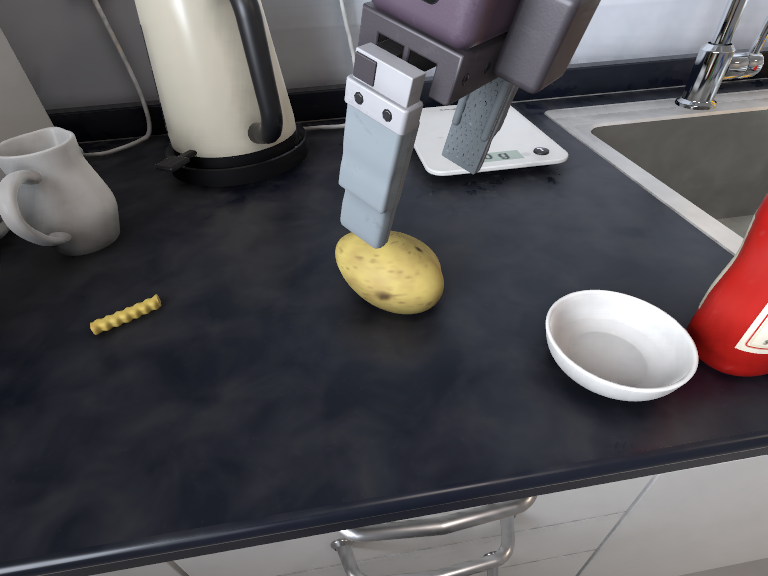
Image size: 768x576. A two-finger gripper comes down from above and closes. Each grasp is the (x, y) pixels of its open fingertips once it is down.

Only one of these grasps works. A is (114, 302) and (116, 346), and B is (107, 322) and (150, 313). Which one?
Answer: A

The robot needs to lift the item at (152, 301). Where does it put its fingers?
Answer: [[64, 343], [187, 297]]

